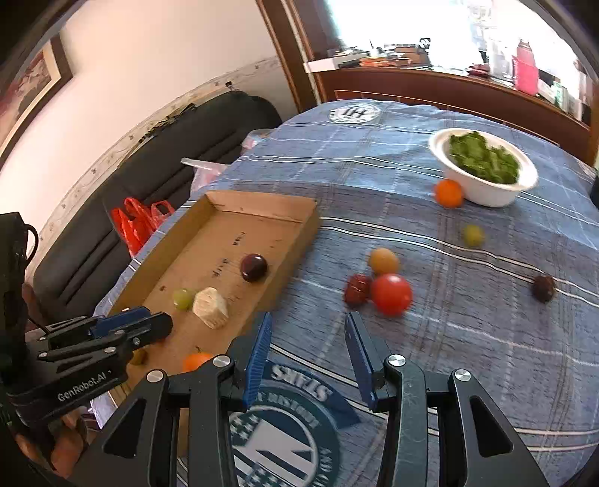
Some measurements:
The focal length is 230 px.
**I'd like the distance from the camera to the red tomato at (391, 294).
1) 6 inches
2) 12 inches
3) 24 inches**
1

**For this image, is the spot at (145, 217) less than 69 inches away from the camera?
1) No
2) Yes**
2

**For this photo, is the spot at (314, 127) or the spot at (175, 272) closer to the camera?
1) the spot at (175, 272)
2) the spot at (314, 127)**
1

**Check: the spot at (317, 275) nearer than 20 inches to camera?
1) No
2) Yes**
2

**how far away is the spot at (321, 187) from the red tomato at (391, 294)
1) 7 inches
2) 11 inches**
1

